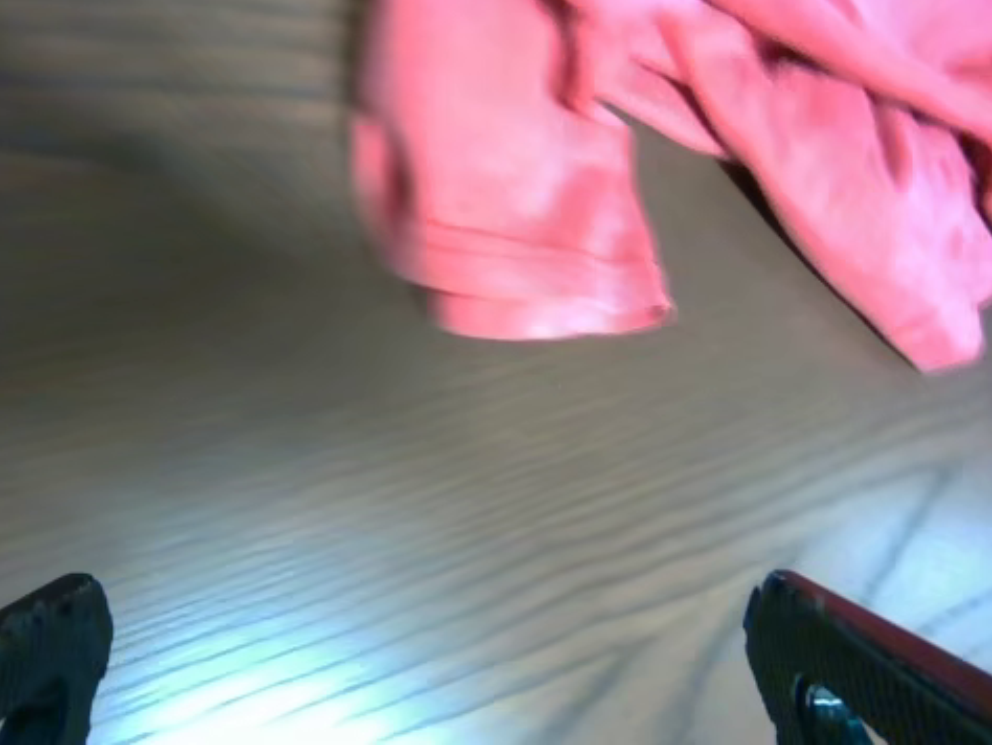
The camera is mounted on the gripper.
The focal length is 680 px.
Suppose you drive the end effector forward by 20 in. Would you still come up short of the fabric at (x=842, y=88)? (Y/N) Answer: N
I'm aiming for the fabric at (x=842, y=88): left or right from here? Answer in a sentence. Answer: The lateral correction needed for the fabric at (x=842, y=88) is to the right.
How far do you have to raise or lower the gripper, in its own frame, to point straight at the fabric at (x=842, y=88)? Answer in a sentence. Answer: The TCP, moving up or down in the tool frame to center on the fabric at (x=842, y=88), needs to go 2.2 in up.
